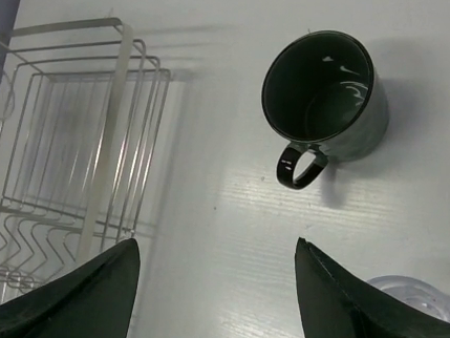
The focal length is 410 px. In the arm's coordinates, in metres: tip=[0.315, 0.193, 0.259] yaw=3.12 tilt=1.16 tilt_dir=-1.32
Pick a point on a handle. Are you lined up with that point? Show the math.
Handle: pixel (287, 162)
Going straight down, the gripper lands at: (374, 271)
Error right in the image ≈ -0.045 m
Error up in the image ≈ 0.084 m
Image right, in the arm's axes = (cos(yaw), sin(yaw)) = (cos(3.12), sin(3.12)) = (-1.000, 0.022)
Image up, in the arm's axes = (-sin(yaw), cos(yaw)) = (-0.022, -1.000)
Move = error right * image right + error up * image up = -0.045 * (-1.000, 0.022) + 0.084 * (-0.022, -1.000) = (0.043, -0.085) m
Target = tip + move = (0.315, 0.193) + (0.043, -0.085) = (0.358, 0.108) m
Distance to move = sqrt(0.043^2 + (-0.085)^2) = 0.095 m
Lined up (within 0.02 m)? 0.095 >= 0.02, so no
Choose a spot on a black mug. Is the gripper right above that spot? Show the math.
Black mug: pixel (322, 96)
Going straight down, the gripper lands at: (374, 271)
Error right in the image ≈ -0.037 m
Error up in the image ≈ 0.168 m
Image right, in the arm's axes = (cos(yaw), sin(yaw)) = (cos(3.12), sin(3.12)) = (-1.000, 0.022)
Image up, in the arm's axes = (-sin(yaw), cos(yaw)) = (-0.022, -1.000)
Move = error right * image right + error up * image up = -0.037 * (-1.000, 0.022) + 0.168 * (-0.022, -1.000) = (0.033, -0.169) m
Target = tip + move = (0.315, 0.193) + (0.033, -0.169) = (0.348, 0.024) m
Distance to move = sqrt(0.033^2 + (-0.169)^2) = 0.172 m
Lined up (within 0.02 m)? 0.172 >= 0.02, so no
